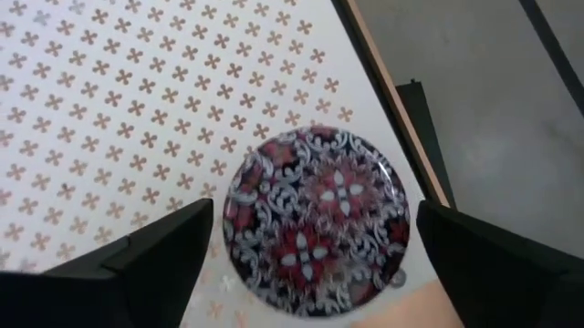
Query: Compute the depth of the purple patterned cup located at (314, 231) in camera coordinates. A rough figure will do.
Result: 4 inches
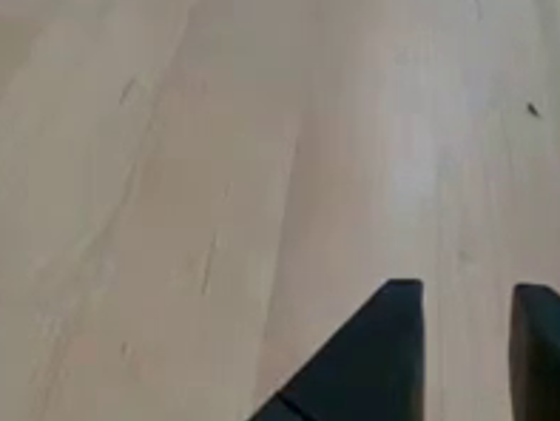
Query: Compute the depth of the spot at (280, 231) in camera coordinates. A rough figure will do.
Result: 11 inches
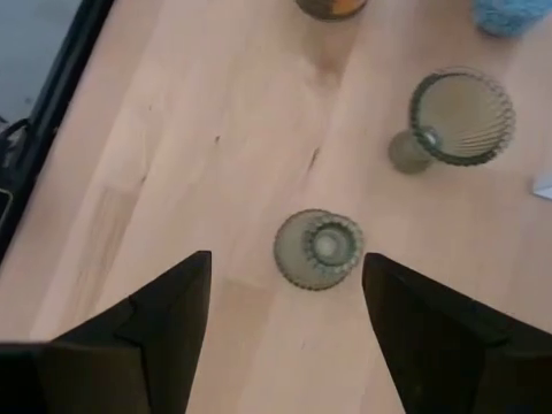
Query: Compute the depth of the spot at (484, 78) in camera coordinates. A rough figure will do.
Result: 10 inches
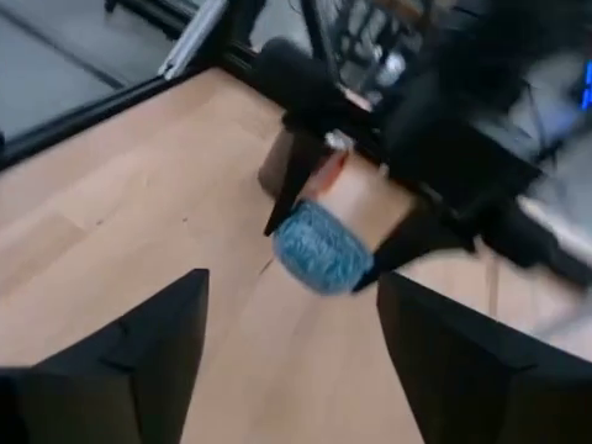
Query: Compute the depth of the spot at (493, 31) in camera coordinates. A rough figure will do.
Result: 8 inches
